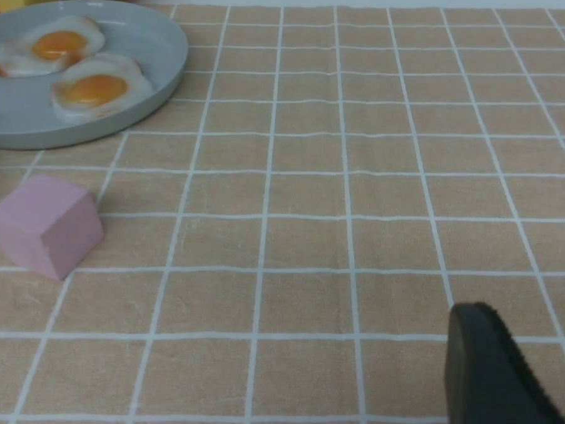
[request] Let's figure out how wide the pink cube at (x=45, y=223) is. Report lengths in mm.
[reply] 53 millimetres
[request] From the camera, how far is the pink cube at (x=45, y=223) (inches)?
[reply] 10.5 inches
